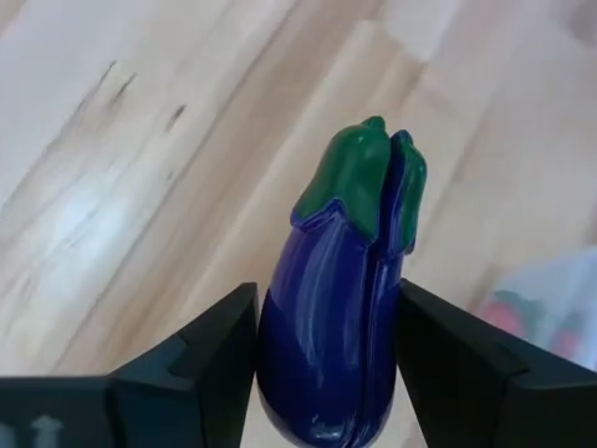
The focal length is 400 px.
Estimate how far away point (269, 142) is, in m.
0.198
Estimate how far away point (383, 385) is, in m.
0.088
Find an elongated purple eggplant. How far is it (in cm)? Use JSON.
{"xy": [325, 359], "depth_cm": 8.3}
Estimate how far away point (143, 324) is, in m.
0.179
